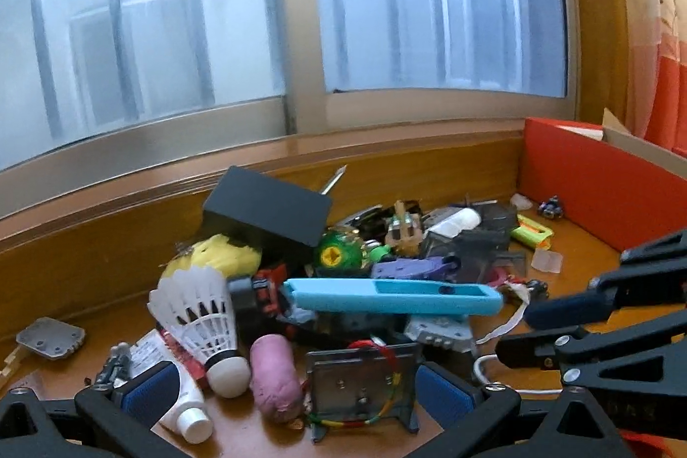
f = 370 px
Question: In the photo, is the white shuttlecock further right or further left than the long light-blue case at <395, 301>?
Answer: left

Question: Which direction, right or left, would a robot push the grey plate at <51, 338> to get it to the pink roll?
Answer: right

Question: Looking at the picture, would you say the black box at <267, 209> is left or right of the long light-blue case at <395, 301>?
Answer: left

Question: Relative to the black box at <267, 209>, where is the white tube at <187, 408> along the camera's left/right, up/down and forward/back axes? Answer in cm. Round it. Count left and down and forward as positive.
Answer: [+4, +13, -9]

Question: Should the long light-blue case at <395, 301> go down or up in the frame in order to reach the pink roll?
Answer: down

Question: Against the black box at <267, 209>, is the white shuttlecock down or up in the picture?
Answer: down

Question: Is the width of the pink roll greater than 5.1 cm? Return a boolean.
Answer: False

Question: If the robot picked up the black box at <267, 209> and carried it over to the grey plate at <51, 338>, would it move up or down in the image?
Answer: down

